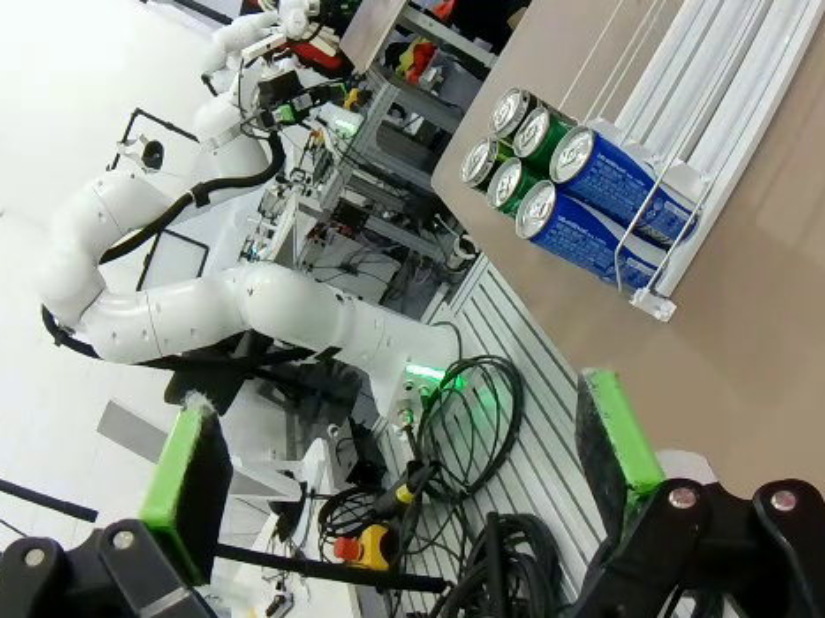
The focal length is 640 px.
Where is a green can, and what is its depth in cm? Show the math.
Pixel: (544, 128)
Edges: (525, 162), (555, 112)
Size in the image = sqrt((555 - 525)**2 + (162 - 112)**2) = 58 px
Real size ~ 5.3 cm
Depth = focal length * real size / size in the image = 640 * 5.3 / 58 = 58.5 cm
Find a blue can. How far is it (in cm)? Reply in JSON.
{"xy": [553, 219], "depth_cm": 49.5}
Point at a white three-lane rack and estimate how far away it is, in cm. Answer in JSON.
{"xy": [689, 96], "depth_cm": 61.4}
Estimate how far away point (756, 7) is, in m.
0.563
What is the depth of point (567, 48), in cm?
91.7
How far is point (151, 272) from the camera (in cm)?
128.2
